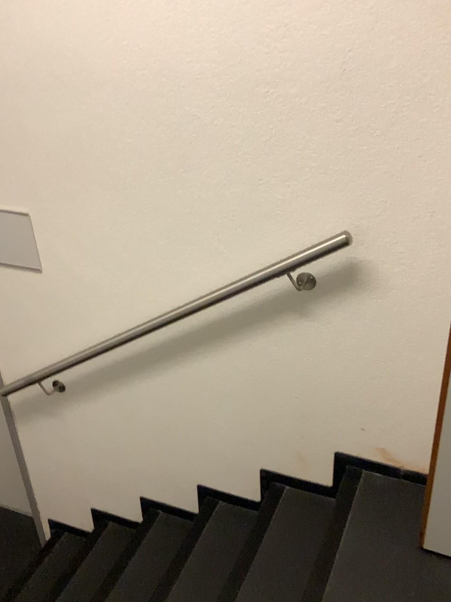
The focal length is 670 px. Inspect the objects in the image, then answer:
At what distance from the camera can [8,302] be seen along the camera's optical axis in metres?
2.50

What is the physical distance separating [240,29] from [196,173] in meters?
0.42

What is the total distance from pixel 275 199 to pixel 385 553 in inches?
41.6

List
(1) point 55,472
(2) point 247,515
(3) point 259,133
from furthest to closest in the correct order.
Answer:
(1) point 55,472, (2) point 247,515, (3) point 259,133

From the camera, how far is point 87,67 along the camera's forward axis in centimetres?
187

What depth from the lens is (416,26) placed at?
59.3 inches

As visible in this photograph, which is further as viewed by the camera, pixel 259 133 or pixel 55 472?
pixel 55 472

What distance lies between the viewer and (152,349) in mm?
2334

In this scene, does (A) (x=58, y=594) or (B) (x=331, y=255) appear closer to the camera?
(B) (x=331, y=255)

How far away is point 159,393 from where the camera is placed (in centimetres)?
243

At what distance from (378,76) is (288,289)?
661mm

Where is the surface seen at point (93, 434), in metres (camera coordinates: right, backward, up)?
(-0.54, -2.69, -0.54)

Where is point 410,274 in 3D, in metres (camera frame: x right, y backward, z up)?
(0.50, -1.81, 0.07)

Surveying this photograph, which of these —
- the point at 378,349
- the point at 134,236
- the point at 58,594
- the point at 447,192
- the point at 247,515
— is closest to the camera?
the point at 447,192

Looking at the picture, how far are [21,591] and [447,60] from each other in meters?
2.60

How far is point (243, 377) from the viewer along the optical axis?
2.23 m

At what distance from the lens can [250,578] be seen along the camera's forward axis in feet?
6.64

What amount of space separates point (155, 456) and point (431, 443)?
119 cm

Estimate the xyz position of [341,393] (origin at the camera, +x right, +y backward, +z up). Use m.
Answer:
(0.37, -2.10, -0.29)

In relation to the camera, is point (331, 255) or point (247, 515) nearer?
point (331, 255)

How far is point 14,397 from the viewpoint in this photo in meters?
2.70

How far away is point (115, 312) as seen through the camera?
2.30 meters

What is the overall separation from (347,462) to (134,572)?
920mm
